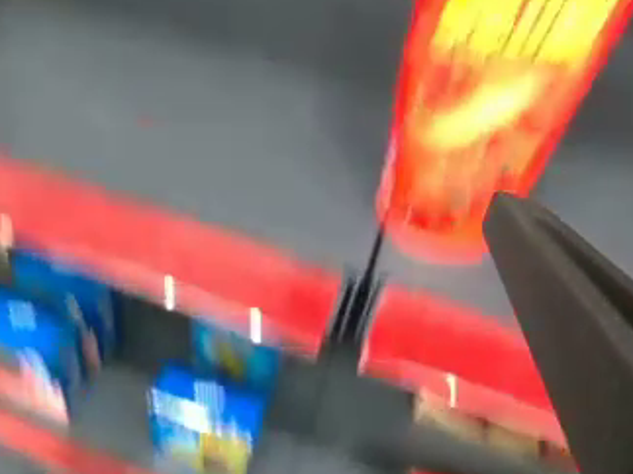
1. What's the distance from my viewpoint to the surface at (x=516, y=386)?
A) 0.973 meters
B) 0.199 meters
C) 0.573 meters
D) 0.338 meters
D) 0.338 meters
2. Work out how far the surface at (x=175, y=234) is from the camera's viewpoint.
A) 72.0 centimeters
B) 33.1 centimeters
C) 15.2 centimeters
B) 33.1 centimeters
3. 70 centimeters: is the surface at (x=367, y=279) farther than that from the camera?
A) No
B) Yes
A) No
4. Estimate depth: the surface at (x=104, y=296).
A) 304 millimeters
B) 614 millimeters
B) 614 millimeters
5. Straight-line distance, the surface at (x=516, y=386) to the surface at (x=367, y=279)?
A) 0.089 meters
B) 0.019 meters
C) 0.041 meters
A) 0.089 meters
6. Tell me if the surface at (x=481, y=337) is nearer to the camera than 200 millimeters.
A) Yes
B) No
B) No
